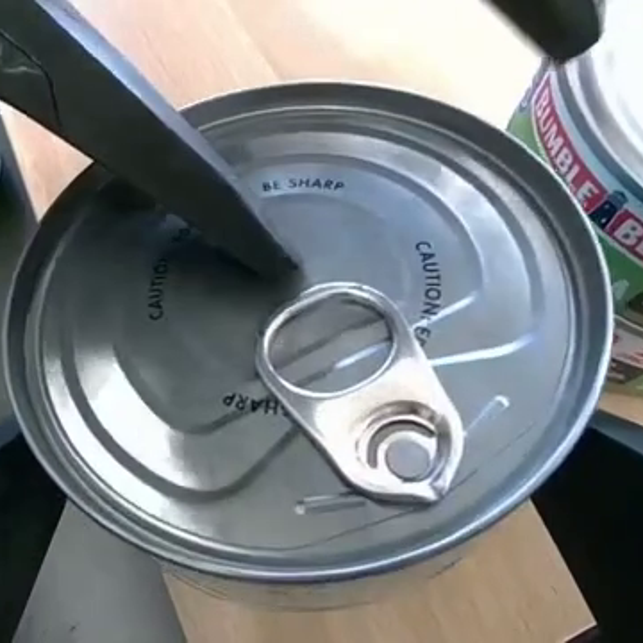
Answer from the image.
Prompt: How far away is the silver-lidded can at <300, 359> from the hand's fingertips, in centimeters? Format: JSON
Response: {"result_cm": 2.2}

